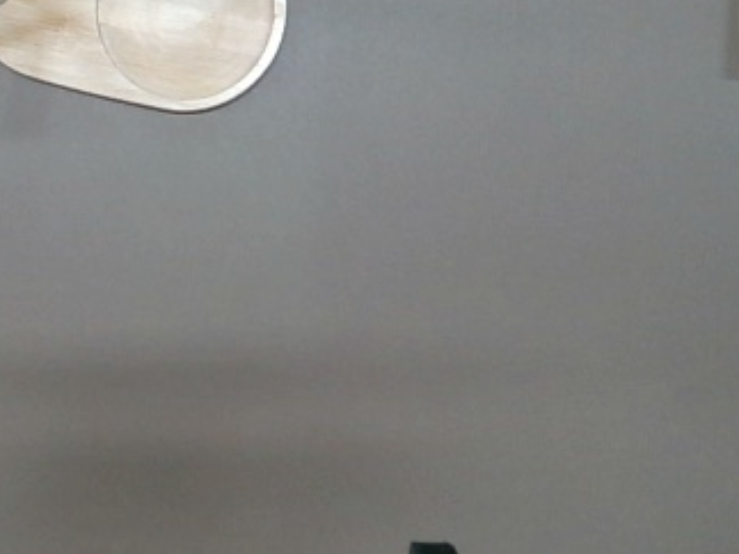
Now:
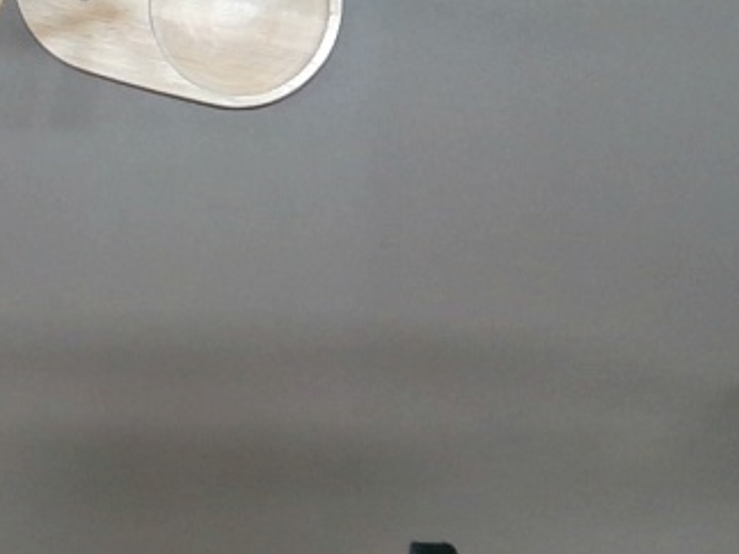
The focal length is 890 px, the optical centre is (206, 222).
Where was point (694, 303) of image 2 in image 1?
[645, 294]
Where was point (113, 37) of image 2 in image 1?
[62, 45]
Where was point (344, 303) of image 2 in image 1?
[298, 302]
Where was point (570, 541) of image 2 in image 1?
[530, 534]
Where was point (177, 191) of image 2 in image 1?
[129, 195]
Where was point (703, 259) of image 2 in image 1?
[652, 250]
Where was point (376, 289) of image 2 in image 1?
[329, 288]
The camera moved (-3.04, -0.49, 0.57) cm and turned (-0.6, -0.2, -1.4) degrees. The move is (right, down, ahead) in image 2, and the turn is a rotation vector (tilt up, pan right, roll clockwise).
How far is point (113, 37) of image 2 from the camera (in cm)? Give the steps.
Match in image 1: (62, 45)
Lens distortion: small
Without the rotation = (62, 45) rotated by (0.6, 0.2, 1.4) degrees = (69, 32)
Shift in x = 69 − 113 = -44 px
Pixels from centre = 69 − 206 = -137 px
Depth = (focal length × move right − pixels from centre × move ahead) ÷ shift = (890 × (-3.04) − (-137) × 0.57) ÷ (-44) = (-2705.6 − (-78.09)) ÷ (-44) = -2627.51 ÷ (-44) = 59.7 cm
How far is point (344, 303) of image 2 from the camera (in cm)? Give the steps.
Match in image 1: (298, 302)
Lens distortion: small
Without the rotation = (298, 302) rotated by (0.6, 0.2, 1.4) degrees = (299, 295)
Shift in x = 299 − 344 = -45 px
Pixels from centre = 299 − 206 = 93 px
Depth = (focal length × move right − pixels from centre × move ahead) ÷ shift = (890 × (-3.04) − 93 × 0.57) ÷ (-45) = (-2705.6 − 53.01) ÷ (-45) = -2758.61 ÷ (-45) = 61.3 cm
